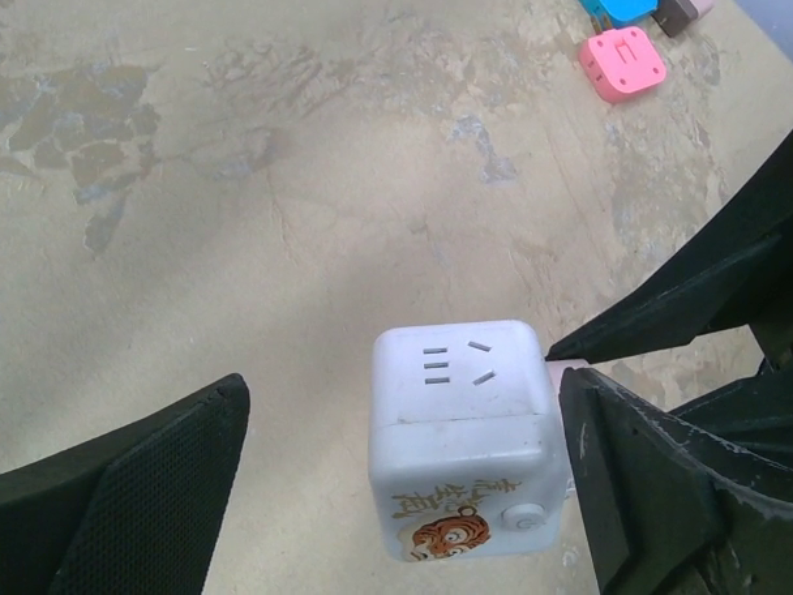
Cutting a taut straight cable from the camera to each object, which object, the white cube socket or the pale pink block @ (620, 60), gets the shorter cable? -> the white cube socket
Suppose one were moved onto the camera's line of sight to the other, both keeping their distances. Which of the pale pink block @ (620, 60) or the white cube socket would do the blocking? -> the white cube socket
On the horizontal interval spanning the centers of the white cube socket and the pale pink block @ (620, 60), which end, left or right, is the pale pink block @ (620, 60) at? -> right
Which side of the white cube socket, right or left from the camera's view, can a gripper come in from sideways with no risk of bumping the pale pink block @ (620, 60)? -> left
